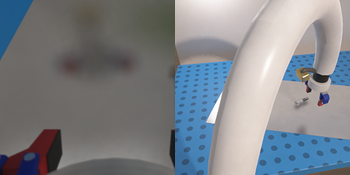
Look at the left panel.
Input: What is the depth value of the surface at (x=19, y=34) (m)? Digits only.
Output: 0.194
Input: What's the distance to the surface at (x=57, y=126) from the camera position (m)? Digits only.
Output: 0.221
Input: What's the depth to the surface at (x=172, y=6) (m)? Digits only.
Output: 0.183
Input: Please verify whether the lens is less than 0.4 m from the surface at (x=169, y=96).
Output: yes
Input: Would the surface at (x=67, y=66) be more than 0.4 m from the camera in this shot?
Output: no
